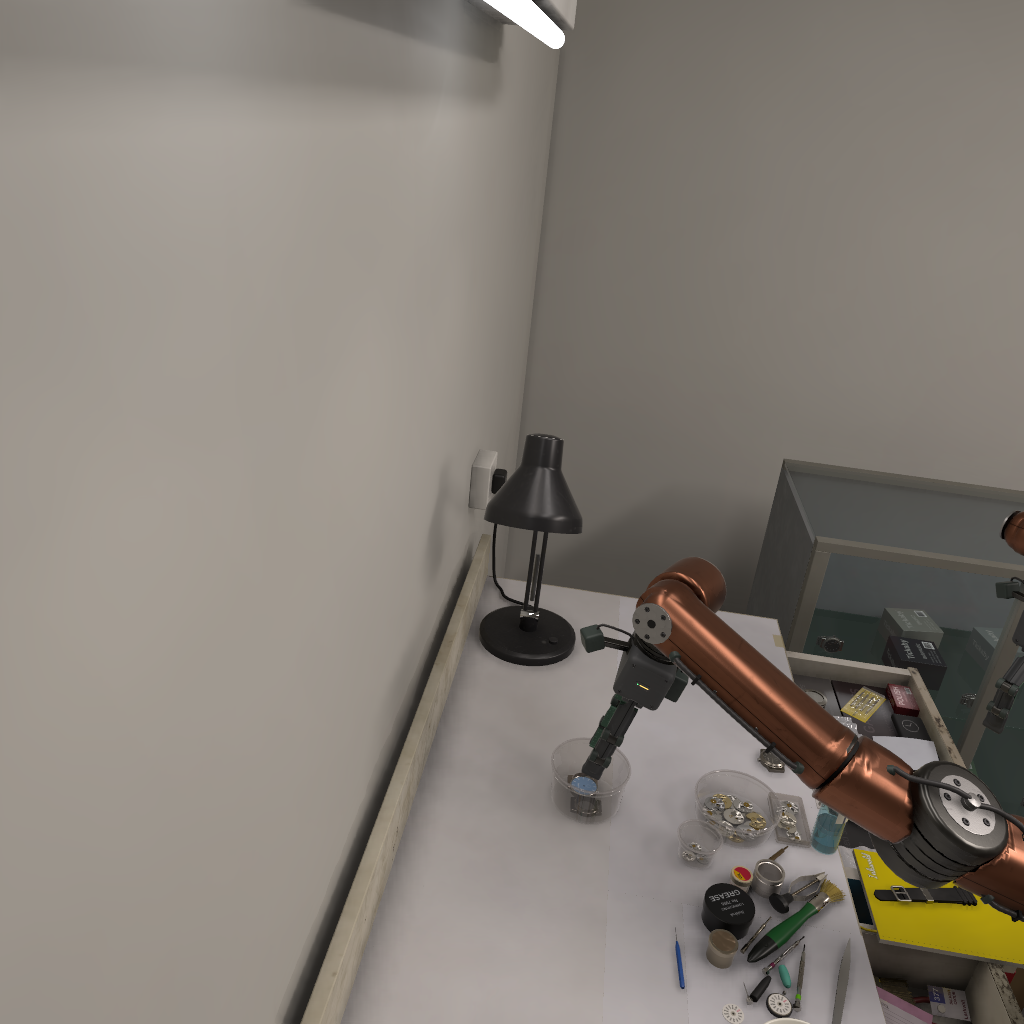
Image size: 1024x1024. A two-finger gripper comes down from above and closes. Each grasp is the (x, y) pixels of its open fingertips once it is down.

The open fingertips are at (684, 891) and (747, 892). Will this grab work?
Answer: No

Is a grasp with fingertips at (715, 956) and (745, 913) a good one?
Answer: No

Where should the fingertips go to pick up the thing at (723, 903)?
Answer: [[693, 924], [761, 935]]

